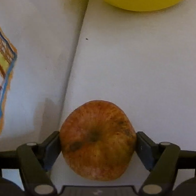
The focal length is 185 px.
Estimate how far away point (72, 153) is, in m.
0.128
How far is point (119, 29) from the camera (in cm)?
25.2
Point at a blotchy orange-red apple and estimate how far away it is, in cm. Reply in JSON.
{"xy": [97, 139], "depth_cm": 12.5}
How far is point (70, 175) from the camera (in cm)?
17.6
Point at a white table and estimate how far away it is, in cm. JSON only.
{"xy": [171, 67], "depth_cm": 20.0}
